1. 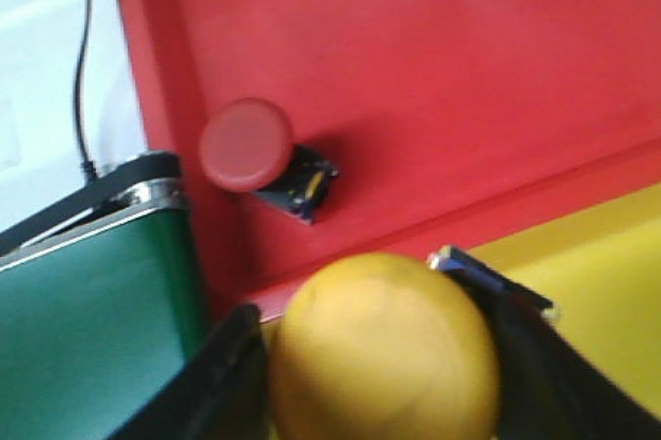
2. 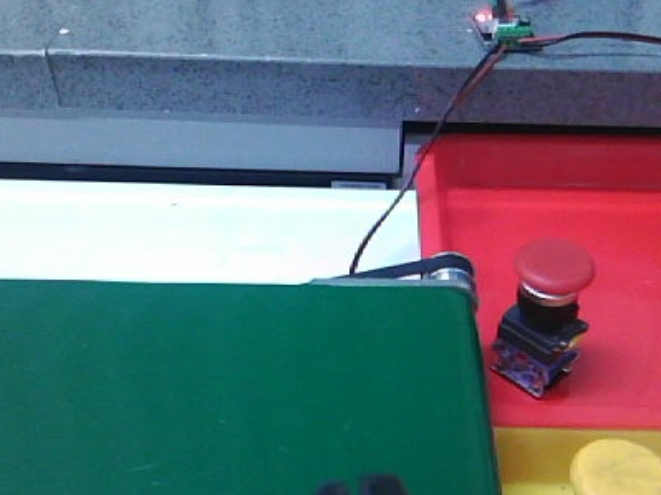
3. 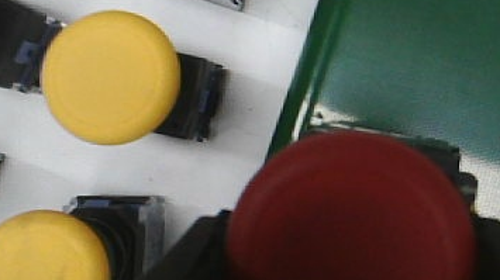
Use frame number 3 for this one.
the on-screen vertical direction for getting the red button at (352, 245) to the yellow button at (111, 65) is up
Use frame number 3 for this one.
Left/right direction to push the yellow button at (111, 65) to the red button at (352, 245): right.
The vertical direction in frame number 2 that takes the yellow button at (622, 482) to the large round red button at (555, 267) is up.
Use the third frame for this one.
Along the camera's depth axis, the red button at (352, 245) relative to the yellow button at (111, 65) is closer.
